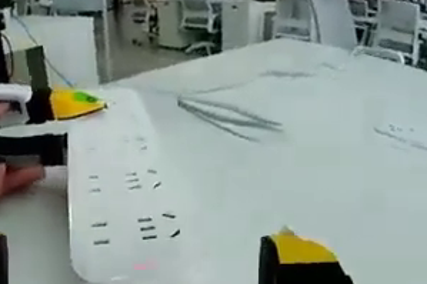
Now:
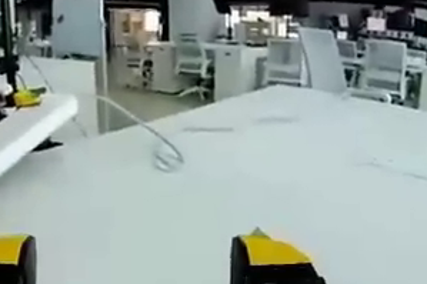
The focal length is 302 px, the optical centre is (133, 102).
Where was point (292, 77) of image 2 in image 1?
[301, 33]
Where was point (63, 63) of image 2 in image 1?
[60, 20]
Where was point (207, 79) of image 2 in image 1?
[214, 34]
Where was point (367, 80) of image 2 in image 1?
[379, 40]
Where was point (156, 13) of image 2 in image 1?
out of view
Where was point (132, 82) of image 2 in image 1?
[138, 37]
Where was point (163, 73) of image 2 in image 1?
[169, 28]
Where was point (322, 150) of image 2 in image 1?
[329, 114]
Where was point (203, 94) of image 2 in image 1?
[210, 50]
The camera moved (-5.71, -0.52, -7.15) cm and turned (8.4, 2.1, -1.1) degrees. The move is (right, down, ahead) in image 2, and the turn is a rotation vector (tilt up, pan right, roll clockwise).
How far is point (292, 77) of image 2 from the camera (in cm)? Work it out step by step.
Same point in image 1: (301, 33)
Lens distortion: too large to triangulate
Depth ≈ 318.1 cm
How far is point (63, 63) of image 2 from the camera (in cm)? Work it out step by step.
Same point in image 1: (60, 20)
Lens distortion: too large to triangulate
Depth ≈ 204.6 cm
